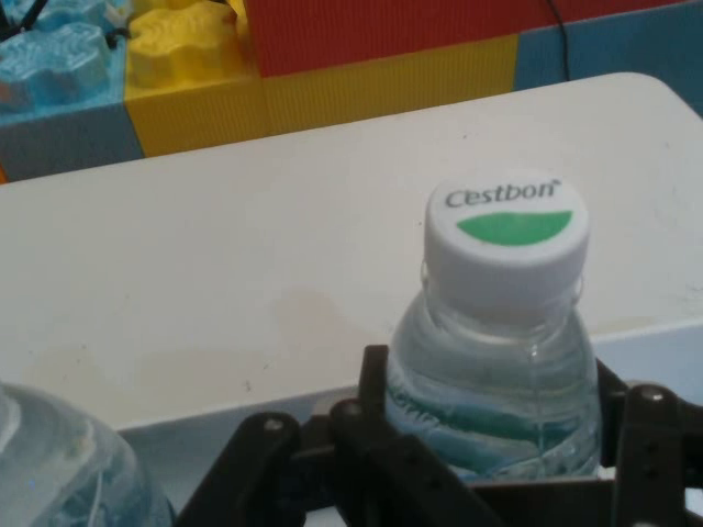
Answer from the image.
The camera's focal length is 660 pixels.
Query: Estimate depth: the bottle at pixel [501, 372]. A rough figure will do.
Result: 155mm
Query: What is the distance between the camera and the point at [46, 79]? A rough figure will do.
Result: 706mm
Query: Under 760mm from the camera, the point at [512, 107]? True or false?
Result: True
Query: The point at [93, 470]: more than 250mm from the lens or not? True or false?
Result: False
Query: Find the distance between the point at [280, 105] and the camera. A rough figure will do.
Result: 756mm
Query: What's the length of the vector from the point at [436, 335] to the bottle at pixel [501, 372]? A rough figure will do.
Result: 17mm
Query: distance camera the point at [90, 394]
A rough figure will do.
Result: 334mm
